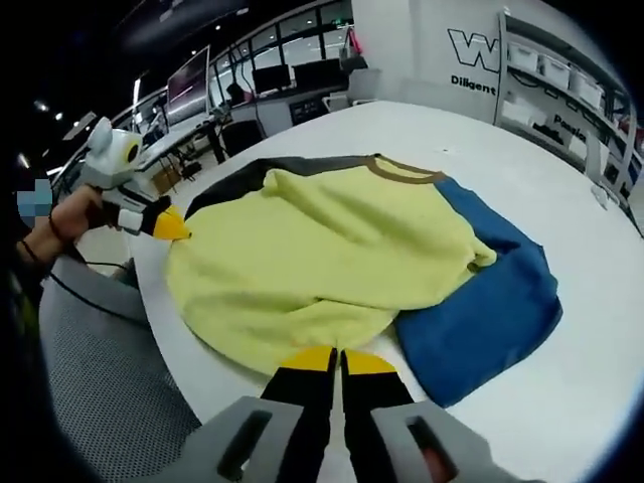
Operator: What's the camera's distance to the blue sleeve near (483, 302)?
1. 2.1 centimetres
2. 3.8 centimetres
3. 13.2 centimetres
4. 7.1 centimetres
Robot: 3. 13.2 centimetres
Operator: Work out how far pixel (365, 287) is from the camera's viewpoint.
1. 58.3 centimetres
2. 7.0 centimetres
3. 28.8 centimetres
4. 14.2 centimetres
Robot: 4. 14.2 centimetres
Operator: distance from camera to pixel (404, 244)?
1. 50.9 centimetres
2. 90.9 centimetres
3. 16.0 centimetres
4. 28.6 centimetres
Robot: 3. 16.0 centimetres
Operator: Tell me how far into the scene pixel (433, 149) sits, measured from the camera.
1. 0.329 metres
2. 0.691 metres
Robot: 1. 0.329 metres
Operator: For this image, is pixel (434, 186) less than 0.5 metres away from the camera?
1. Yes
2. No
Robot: 1. Yes
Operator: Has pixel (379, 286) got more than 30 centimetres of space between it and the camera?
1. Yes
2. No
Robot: 2. No
